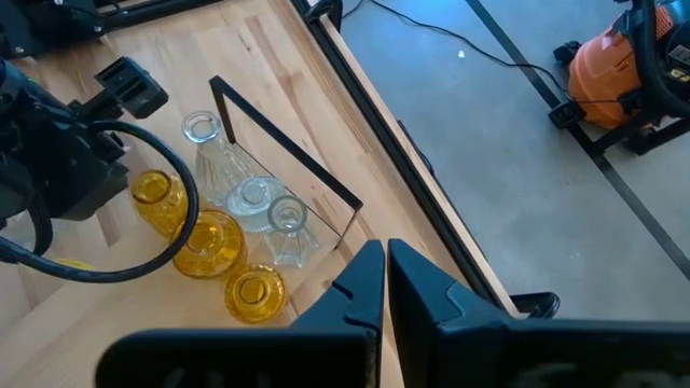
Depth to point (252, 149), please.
I'd estimate 52.7cm.
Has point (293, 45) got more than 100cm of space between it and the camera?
no
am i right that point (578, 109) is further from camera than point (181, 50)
yes
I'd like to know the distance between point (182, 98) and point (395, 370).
Estimated: 50.3cm.
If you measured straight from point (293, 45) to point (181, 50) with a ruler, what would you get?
18.3cm
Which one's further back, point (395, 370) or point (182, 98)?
My answer is point (182, 98).
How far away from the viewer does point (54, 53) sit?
Around 53.5cm.
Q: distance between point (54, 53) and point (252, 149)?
34.6cm
